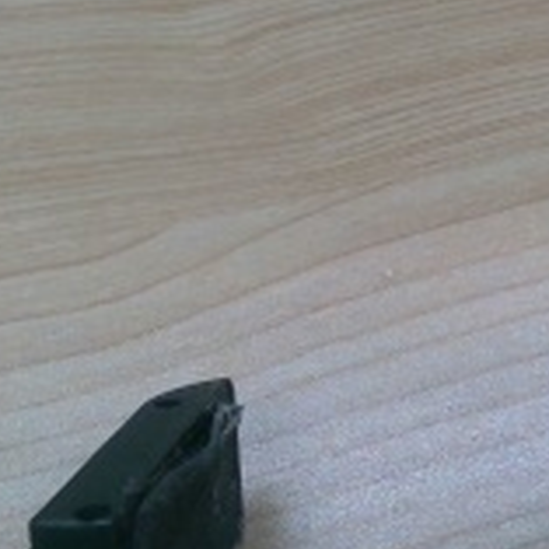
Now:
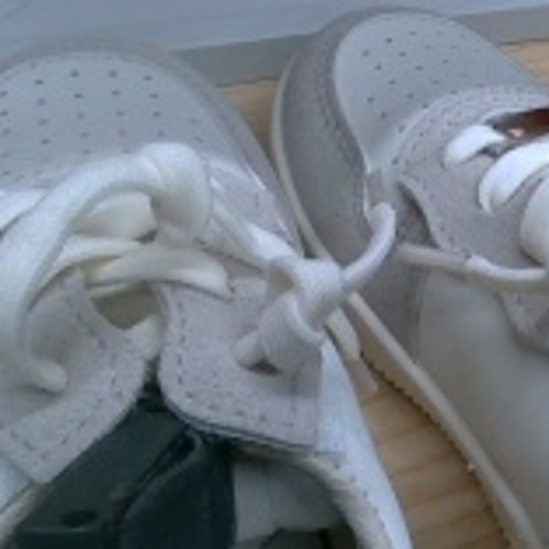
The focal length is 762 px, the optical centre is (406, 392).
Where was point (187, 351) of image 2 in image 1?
out of view
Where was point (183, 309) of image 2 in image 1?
out of view
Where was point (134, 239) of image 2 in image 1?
out of view
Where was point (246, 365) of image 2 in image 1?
out of view
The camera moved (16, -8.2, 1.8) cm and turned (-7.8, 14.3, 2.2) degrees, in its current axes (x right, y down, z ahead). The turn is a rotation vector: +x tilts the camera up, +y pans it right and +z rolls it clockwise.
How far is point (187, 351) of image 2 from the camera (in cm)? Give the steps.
In image 1: out of view, so can't triangulate
Depth by eye ≈ 7.9 cm
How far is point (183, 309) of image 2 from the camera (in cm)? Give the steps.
In image 1: out of view, so can't triangulate
Depth by eye ≈ 8.2 cm
